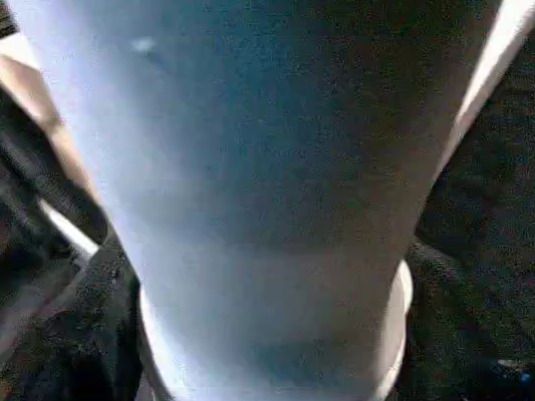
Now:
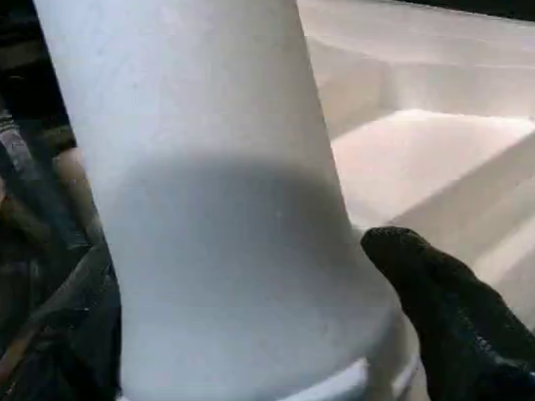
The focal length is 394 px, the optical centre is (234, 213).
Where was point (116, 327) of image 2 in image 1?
on the gripper
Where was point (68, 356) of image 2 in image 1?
on the gripper
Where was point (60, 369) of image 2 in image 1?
on the gripper
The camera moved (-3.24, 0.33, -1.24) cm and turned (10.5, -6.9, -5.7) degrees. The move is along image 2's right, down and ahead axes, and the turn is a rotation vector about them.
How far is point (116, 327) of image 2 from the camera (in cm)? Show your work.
Same point in image 1: it moves with the camera, so can't triangulate
Depth by eye ≈ 6.9 cm
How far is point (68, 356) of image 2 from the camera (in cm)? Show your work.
Same point in image 1: it moves with the camera, so can't triangulate
Depth by eye ≈ 6.3 cm
